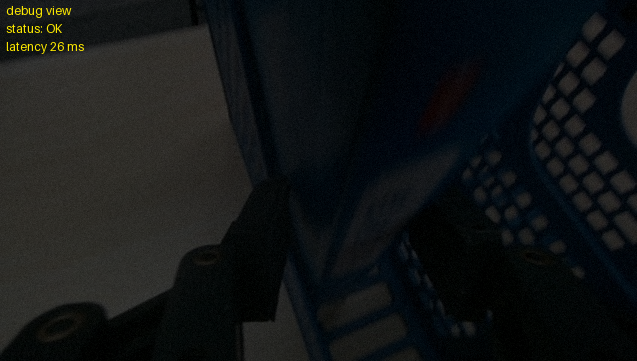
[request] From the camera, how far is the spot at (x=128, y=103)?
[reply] 0.30 m.
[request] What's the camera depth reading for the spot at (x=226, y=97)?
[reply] 0.27 m.
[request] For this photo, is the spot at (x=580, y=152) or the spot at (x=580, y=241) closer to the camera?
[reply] The spot at (x=580, y=241).
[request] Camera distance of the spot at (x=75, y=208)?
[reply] 0.25 m.
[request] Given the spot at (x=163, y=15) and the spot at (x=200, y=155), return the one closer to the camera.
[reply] The spot at (x=200, y=155).
